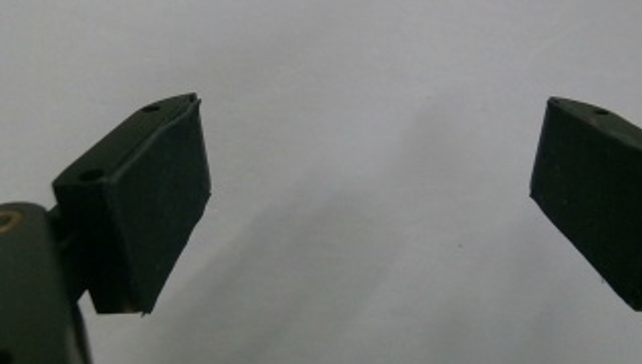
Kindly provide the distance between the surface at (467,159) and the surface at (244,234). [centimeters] Around 7.4 cm
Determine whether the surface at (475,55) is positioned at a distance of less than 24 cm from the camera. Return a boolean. True
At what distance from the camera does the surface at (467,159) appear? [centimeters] Around 13.9 cm
